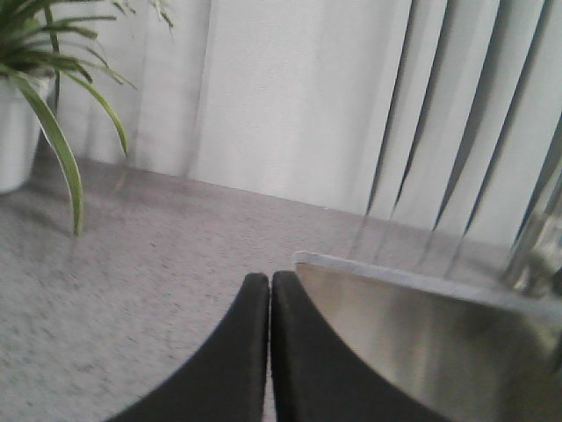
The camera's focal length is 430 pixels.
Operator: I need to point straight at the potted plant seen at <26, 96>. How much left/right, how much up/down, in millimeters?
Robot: 214 left and 10 up
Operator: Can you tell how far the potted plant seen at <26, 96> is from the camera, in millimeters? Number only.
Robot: 392
